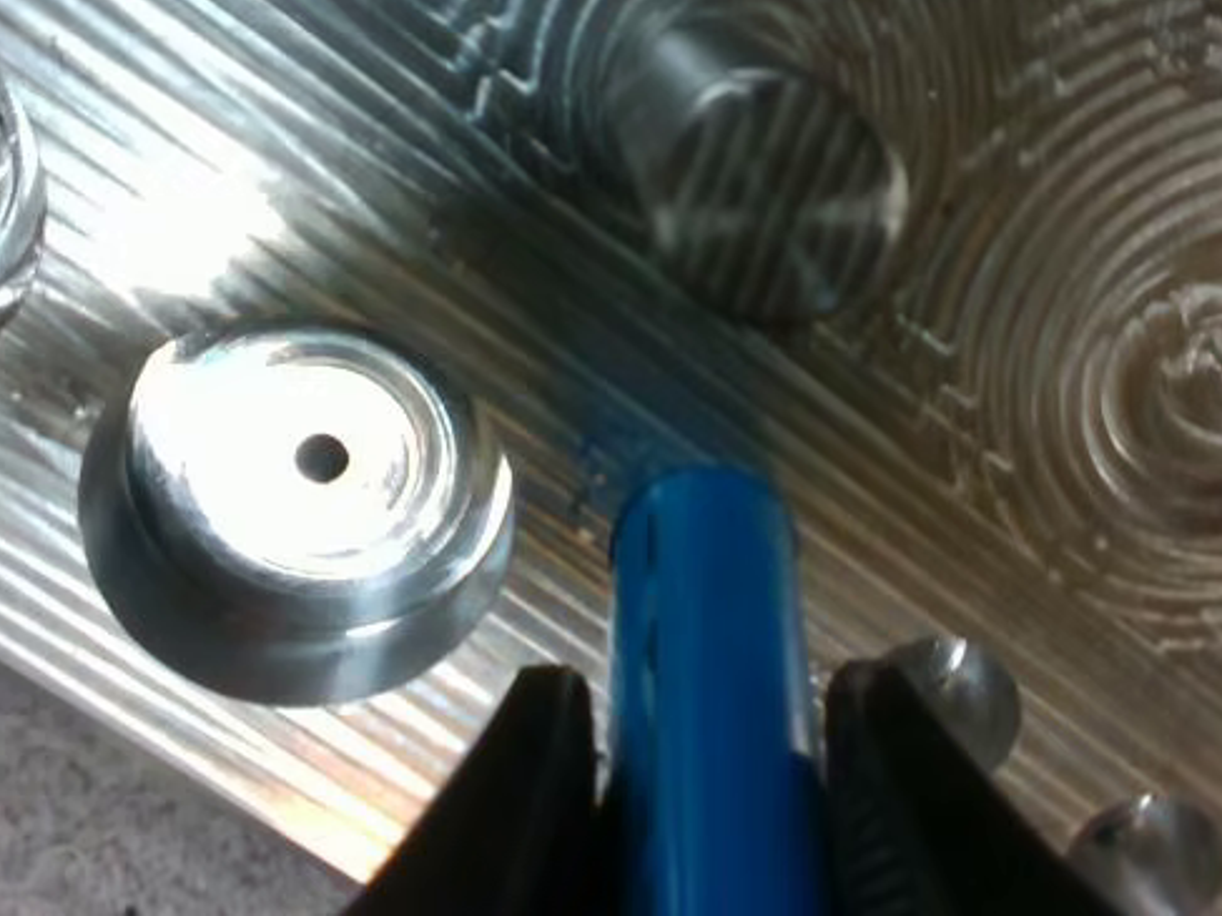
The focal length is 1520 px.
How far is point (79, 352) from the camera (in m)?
0.142
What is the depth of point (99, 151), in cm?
13.7
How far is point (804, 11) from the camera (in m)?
0.137
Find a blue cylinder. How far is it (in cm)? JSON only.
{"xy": [716, 779], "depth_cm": 10.6}
